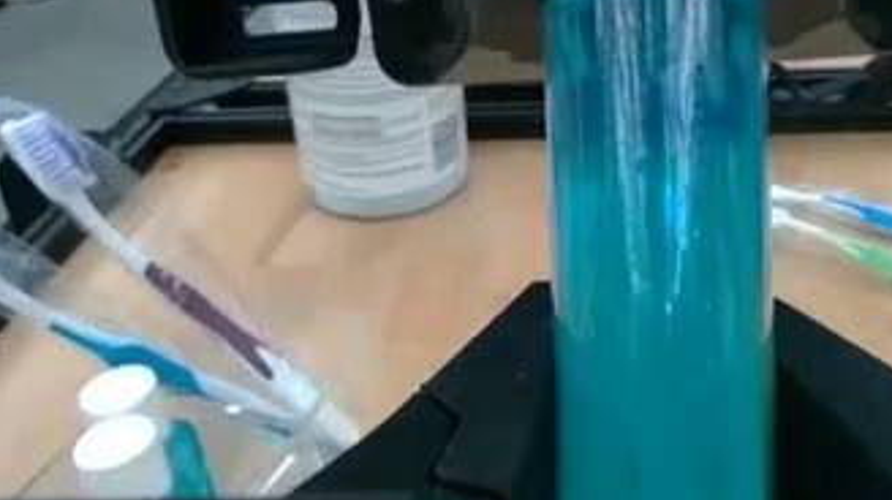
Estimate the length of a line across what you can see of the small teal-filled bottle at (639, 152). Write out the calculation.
Physical size ≈ 1.9 cm
Edge pixels: (550, 155), (765, 150)
Size in the image = sqrt((765 - 550)^2 + (155 - 150)^2) = 215 px
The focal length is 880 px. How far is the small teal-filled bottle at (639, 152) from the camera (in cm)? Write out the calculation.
Depth = focal length * physical size / size in the image = 880 * 1.9 / 215 = 7.8 cm
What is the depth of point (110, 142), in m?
0.601
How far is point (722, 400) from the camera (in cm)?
7.3
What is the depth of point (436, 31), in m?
0.145
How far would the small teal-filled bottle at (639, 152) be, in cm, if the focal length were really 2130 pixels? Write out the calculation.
Depth = focal length * physical size / size in the image = 2130 * 1.9 / 215 = 18.8 cm
